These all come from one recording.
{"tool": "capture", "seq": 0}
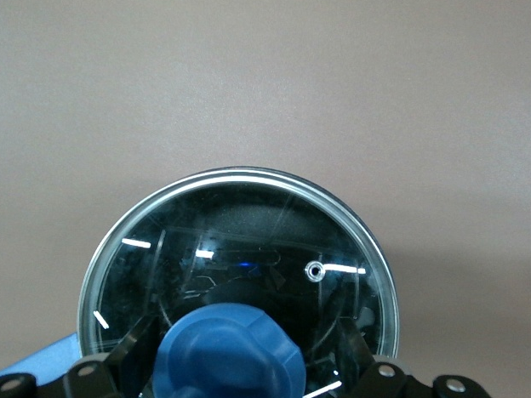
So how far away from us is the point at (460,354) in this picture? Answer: The camera is 26.4 cm from the point at (460,354).
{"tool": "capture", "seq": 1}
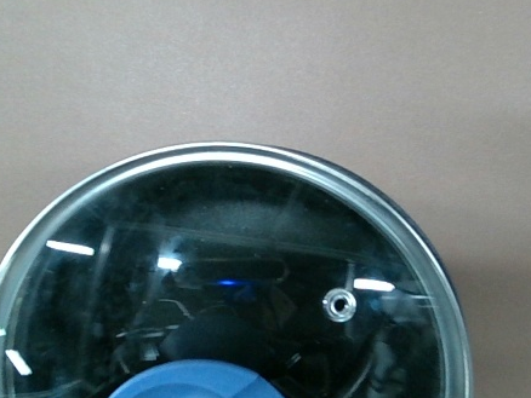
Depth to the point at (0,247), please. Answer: The point at (0,247) sits about 24.9 cm away.
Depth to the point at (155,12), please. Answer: 24.4 cm.
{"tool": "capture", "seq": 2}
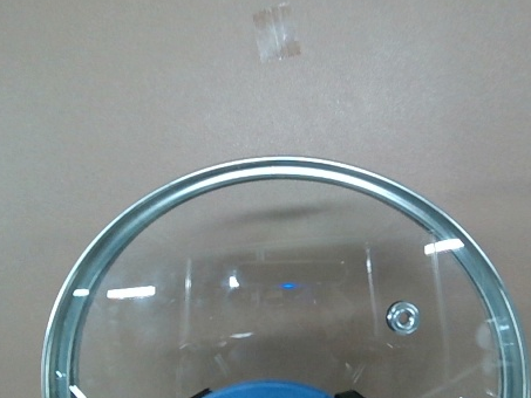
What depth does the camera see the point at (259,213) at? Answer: Maybe 26.5 cm.
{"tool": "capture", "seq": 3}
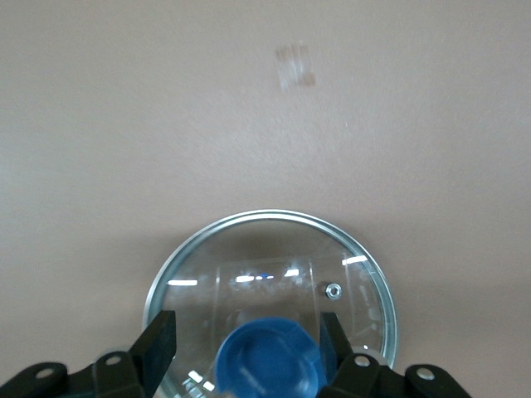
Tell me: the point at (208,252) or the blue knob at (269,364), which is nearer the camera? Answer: The closer one is the blue knob at (269,364).
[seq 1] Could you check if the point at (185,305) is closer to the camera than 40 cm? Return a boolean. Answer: true
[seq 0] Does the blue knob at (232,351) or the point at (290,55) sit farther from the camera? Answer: The point at (290,55) is more distant.
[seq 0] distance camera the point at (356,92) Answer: I'd say 25.4 cm.
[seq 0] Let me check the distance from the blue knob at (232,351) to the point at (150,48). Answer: 22.8 cm
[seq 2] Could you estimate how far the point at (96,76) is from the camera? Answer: I'd say 27.7 cm.
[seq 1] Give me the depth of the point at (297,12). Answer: 24.6 cm, roughly.
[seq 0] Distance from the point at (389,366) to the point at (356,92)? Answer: Around 20.4 cm, point to point.
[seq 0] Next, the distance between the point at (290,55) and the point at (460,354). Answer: approx 27.5 cm
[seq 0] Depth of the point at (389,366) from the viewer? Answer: 10.7 cm from the camera.
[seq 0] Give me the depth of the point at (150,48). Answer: The camera is 25.4 cm from the point at (150,48).
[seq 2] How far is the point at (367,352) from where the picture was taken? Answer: That's 25.6 cm.
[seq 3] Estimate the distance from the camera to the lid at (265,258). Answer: Roughly 21.8 cm from the viewpoint.
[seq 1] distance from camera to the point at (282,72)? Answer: Somewhere near 24.8 cm.
